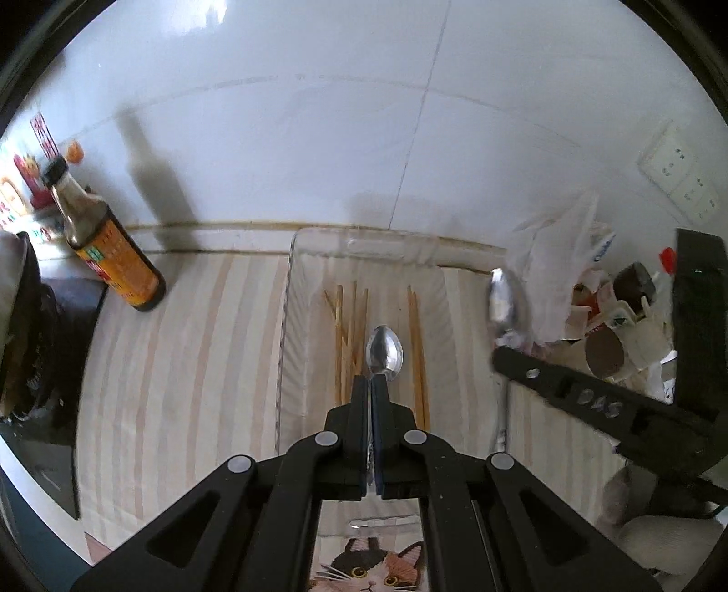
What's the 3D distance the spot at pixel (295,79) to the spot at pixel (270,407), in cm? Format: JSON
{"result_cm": 32}
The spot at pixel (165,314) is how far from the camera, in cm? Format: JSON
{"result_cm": 30}
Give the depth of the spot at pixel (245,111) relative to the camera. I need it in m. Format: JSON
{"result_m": 0.19}
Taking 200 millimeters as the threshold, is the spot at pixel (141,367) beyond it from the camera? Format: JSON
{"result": true}
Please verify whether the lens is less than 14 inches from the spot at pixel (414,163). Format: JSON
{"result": true}
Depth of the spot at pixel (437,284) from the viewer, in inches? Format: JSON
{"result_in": 14}
